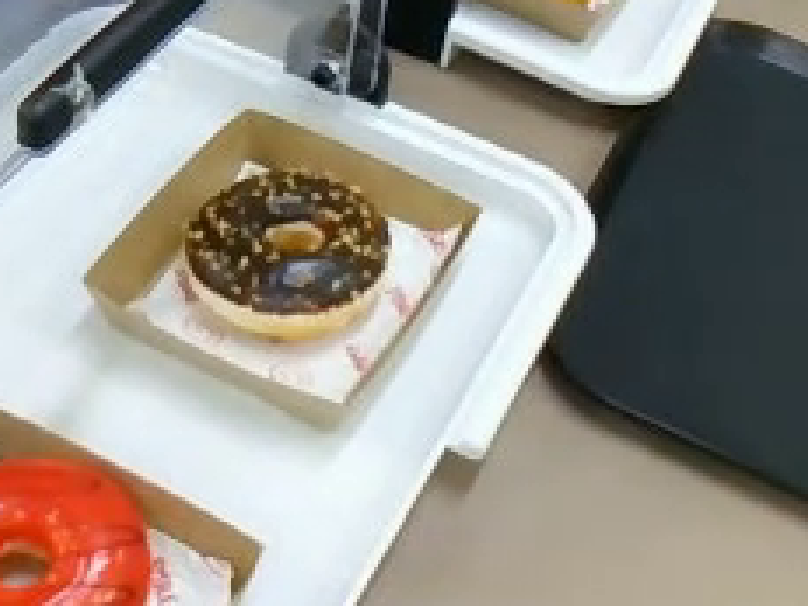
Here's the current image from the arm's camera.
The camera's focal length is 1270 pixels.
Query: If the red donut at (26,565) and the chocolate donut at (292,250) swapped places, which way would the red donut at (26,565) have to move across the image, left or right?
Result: Right
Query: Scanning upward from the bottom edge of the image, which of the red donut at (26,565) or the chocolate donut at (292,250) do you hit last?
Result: The chocolate donut
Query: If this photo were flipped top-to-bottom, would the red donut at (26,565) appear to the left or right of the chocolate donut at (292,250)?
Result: Left
